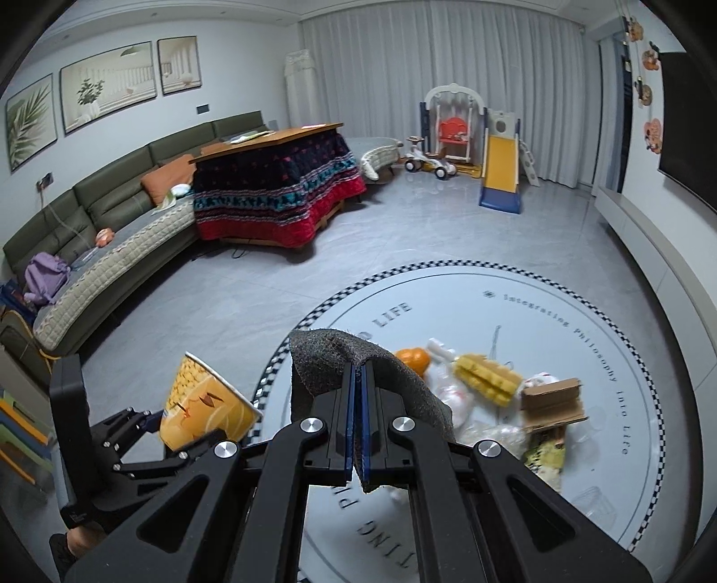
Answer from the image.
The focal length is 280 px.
> How far into the scene is the trash @ (502, 399), counting from the camera? Round it. Tell me briefly.
Depth: 34cm.
> Which one is closer up, the surface at (412, 236) or the surface at (518, 369)? Answer in a sentence.
The closer one is the surface at (518, 369).
> Check whether the distance from the camera to the table @ (582, 358) exceeds 60cm.
no
> What's the distance to the surface at (485, 156) from the camera position? Round it. Tell me briefly.
226cm or so.
> How far apart are the surface at (412, 236) and the table @ (582, 358) in real space, point to point? Round it. Tell me briefly.
Close to 136cm.
> Distance from the surface at (485, 282) to the trash @ (502, 399)? Round it. Answer in a sentence.
My estimate is 33cm.
